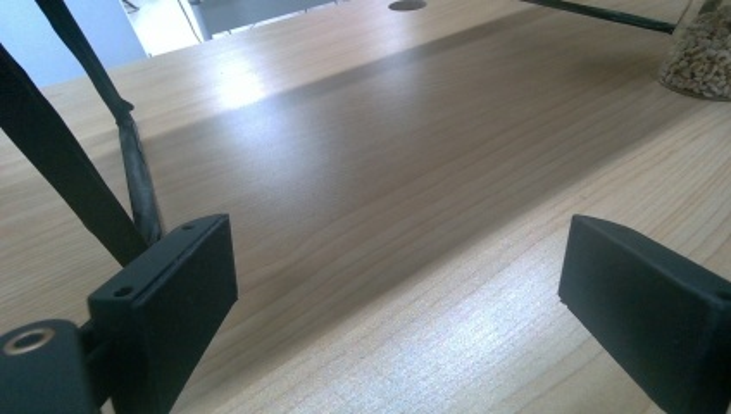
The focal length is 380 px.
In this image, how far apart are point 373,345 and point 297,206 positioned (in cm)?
9.4

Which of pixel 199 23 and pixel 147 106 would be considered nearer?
pixel 147 106

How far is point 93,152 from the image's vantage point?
0.281 meters

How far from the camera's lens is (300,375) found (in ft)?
0.463

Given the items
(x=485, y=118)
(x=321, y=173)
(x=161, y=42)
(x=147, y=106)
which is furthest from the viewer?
(x=161, y=42)

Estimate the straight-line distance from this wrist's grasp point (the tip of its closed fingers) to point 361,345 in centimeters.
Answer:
5.9

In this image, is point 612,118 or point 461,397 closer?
point 461,397

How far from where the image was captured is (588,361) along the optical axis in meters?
0.134

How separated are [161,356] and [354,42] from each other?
0.385m

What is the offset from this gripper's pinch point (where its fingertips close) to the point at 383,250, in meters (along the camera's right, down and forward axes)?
(-0.001, 0.014, 0.068)

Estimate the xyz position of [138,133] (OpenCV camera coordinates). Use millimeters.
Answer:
(-179, -58, 294)

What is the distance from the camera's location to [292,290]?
0.557 ft

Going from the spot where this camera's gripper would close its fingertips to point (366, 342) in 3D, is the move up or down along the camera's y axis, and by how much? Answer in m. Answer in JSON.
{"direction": "down", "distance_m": 0.046}

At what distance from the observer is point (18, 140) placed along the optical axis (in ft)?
0.380

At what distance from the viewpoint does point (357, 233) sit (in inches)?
7.54

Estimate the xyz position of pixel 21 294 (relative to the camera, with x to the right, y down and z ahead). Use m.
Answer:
(-0.171, 0.043, 0.185)

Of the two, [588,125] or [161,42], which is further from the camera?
[161,42]

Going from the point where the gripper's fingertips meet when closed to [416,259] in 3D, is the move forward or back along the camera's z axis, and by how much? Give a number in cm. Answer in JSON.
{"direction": "forward", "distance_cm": 6.2}

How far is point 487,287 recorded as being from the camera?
0.161 m

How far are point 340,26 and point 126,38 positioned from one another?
1460mm

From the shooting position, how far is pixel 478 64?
32.4 centimetres

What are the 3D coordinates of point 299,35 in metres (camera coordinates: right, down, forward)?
(-0.075, -0.197, 0.426)

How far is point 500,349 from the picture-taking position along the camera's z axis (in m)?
0.141

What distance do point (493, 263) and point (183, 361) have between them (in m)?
0.135

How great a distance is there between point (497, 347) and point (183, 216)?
178 mm

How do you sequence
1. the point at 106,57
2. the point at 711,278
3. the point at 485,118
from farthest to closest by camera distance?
the point at 106,57
the point at 485,118
the point at 711,278

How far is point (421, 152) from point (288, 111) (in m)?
0.120
